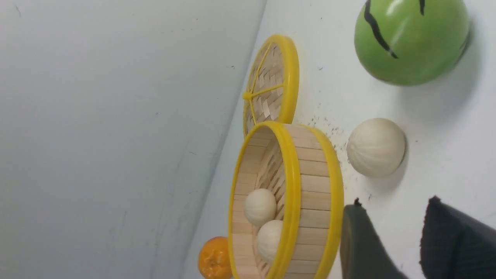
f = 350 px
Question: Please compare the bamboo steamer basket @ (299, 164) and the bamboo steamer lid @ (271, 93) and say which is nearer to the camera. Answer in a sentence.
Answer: Comparing how far the bamboo steamer basket @ (299, 164) and the bamboo steamer lid @ (271, 93) are from the camera, the nearer is the bamboo steamer basket.

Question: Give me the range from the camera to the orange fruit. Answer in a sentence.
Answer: In this image, the depth of the orange fruit is roughly 64.2 centimetres.

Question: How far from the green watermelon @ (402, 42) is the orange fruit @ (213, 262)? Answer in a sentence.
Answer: Going straight from the orange fruit @ (213, 262) to the green watermelon @ (402, 42) covers 52.6 centimetres.

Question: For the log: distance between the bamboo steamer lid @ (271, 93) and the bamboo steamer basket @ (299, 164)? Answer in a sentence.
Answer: The direct distance between the bamboo steamer lid @ (271, 93) and the bamboo steamer basket @ (299, 164) works out to 20.4 centimetres.

